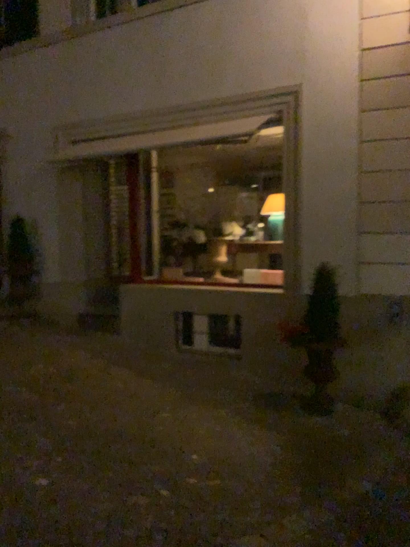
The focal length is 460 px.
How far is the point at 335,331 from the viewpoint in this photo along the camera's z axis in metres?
4.57

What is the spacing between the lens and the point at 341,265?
4770mm

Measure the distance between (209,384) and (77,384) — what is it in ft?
4.54

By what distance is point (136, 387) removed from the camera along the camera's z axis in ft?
15.6

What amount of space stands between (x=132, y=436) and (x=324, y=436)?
1.72 metres

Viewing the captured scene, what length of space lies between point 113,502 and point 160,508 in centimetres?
30

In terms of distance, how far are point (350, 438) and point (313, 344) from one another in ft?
2.98

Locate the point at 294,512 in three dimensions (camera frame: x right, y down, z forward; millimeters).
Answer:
(586, 1586, 2982)

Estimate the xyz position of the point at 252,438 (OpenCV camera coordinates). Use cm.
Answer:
(41, 145, 391)

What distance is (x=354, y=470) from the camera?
362 centimetres

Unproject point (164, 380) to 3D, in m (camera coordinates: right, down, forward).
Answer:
(-0.43, 1.22, 5.00)

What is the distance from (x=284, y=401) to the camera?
4.75m

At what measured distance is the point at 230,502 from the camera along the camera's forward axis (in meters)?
3.02

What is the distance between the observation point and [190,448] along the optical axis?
361 centimetres

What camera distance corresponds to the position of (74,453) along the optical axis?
341 cm

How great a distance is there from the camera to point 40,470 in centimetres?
316
